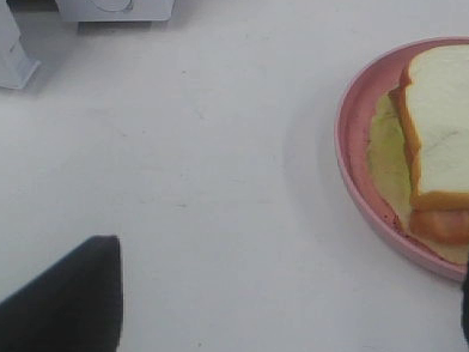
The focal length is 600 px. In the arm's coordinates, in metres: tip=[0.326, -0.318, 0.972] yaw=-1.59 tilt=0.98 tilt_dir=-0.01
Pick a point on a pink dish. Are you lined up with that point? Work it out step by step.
Pink dish: at (358, 174)
Going straight down, the gripper lands: below the picture
Offset right in the picture ≈ 0.047 m
Offset up in the picture ≈ 0.168 m
Picture right, in the arm's axes = (cos(yaw), sin(yaw)) = (cos(-1.59), sin(-1.59)) = (-0.019, -1.000)
Picture up, in the arm's axes = (-sin(yaw), cos(yaw)) = (1.000, -0.019)
Move = offset right × picture right + offset up × picture up = 0.047 × (-0.019, -1.000) + 0.168 × (1.000, -0.019) = (0.167, -0.050) m
Goal = tip + move = (0.326, -0.318) + (0.167, -0.050) = (0.493, -0.368) m
Length of the move = √(0.167² + (-0.050)²) = 0.174 m
Lined up (within 0.02 m)? 0.174 ≥ 0.02, so no
